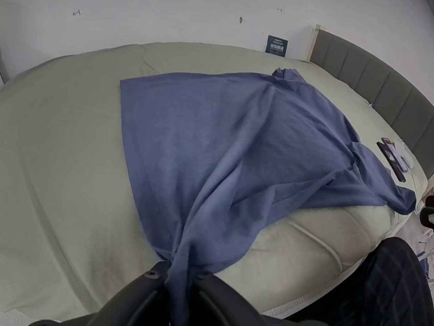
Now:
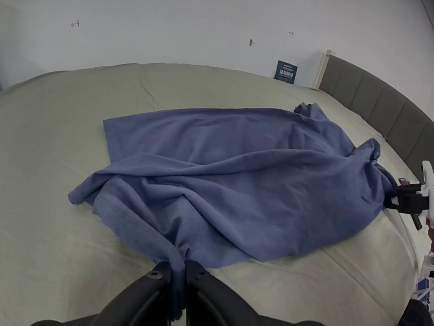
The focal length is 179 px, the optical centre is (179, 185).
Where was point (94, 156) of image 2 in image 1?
[115, 105]
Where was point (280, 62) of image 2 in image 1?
[270, 37]
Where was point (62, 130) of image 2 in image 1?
[86, 94]
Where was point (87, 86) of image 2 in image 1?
[97, 64]
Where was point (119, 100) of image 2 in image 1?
[127, 72]
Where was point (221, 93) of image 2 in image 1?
[209, 64]
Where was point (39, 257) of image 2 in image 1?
[83, 159]
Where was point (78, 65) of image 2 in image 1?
[82, 49]
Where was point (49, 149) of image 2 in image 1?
[79, 106]
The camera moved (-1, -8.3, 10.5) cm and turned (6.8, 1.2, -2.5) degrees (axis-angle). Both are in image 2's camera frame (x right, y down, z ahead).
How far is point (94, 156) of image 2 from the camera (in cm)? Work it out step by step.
In image 1: (115, 105)
Lens distortion: too large to triangulate
Estimated depth ~ 22.3 cm
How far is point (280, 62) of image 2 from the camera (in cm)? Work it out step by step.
In image 1: (270, 37)
Lens distortion: too large to triangulate
Estimated depth ~ 86.4 cm
